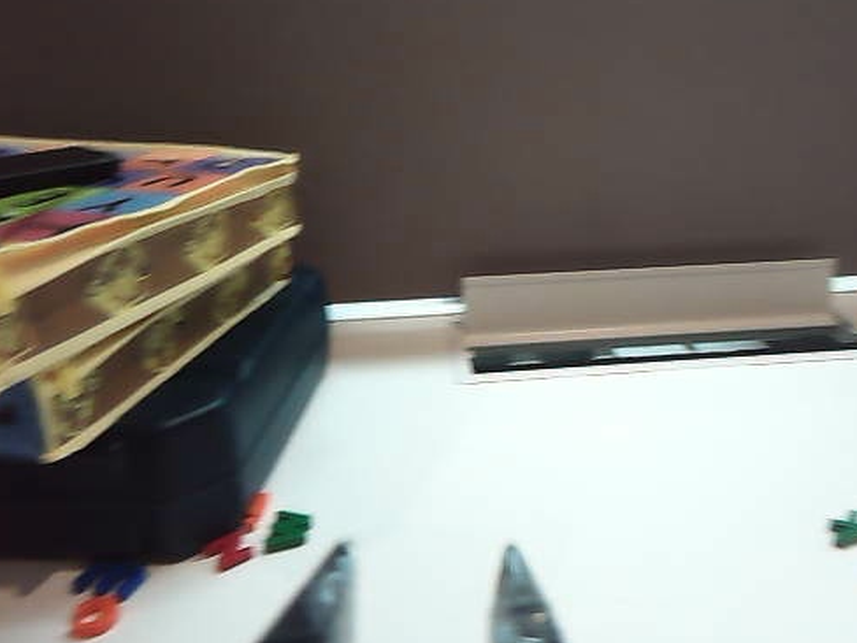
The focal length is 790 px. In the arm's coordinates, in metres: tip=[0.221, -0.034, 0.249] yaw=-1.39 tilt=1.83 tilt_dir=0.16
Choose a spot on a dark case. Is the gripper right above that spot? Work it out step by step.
Dark case: pixel (192, 457)
Spot straight below the gripper: below the image
Offset right in the image ~ -0.171 m
Offset up in the image ~ 0.316 m
Image right, in the arm's axes = (cos(yaw), sin(yaw)) = (cos(-1.39), sin(-1.39)) = (0.180, -0.984)
Image up, in the arm's axes = (-sin(yaw), cos(yaw)) = (0.984, 0.180)
Move = offset right * image right + offset up * image up = -0.171 * (0.180, -0.984) + 0.316 * (0.984, 0.180) = (0.280, 0.225) m
Goal = tip + move = (0.221, -0.034) + (0.280, 0.225) = (0.501, 0.191) m
Length of the move = sqrt(0.280**2 + 0.225**2) = 0.359 m
Lined up (within 0.02 m)? 0.359 >= 0.02, so no
